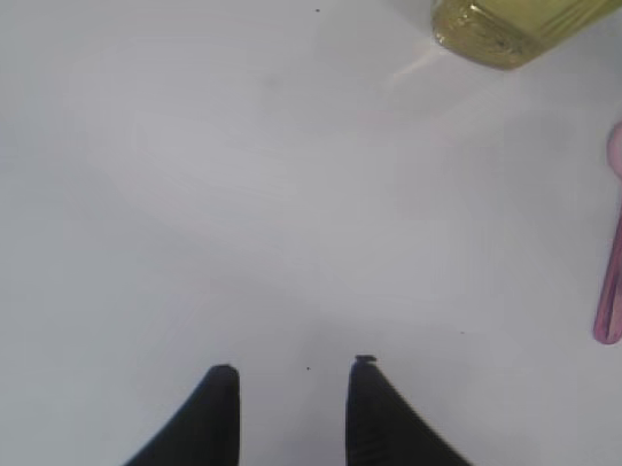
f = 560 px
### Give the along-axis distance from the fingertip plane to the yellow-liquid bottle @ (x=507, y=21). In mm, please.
around 184 mm

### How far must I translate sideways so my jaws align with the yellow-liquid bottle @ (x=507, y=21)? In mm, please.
right: 100 mm

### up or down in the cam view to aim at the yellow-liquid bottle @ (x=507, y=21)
up

